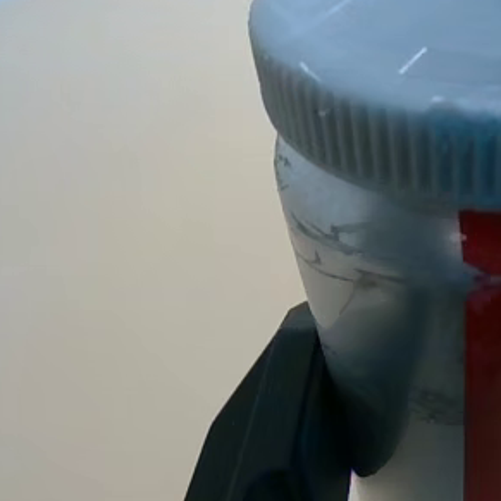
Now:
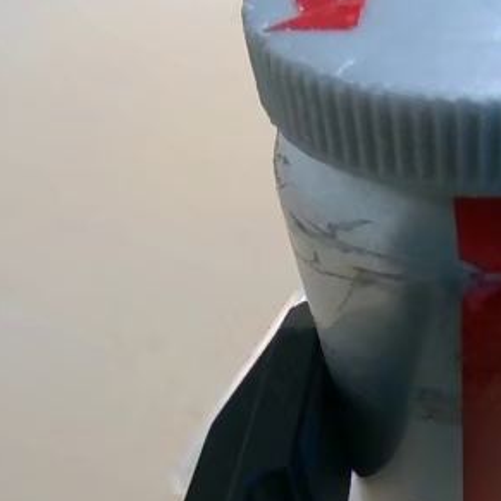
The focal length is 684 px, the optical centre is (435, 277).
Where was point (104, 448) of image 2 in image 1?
hidden
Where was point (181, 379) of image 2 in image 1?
hidden
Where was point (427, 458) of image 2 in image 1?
on the gripper
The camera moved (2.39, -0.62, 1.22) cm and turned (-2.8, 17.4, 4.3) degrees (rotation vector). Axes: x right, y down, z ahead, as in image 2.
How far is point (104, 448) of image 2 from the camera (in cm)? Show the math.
Match in image 1: hidden, so can't triangulate
Depth: about 23.1 cm
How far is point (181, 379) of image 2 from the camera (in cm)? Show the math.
Match in image 1: hidden, so can't triangulate
Depth: about 25.5 cm
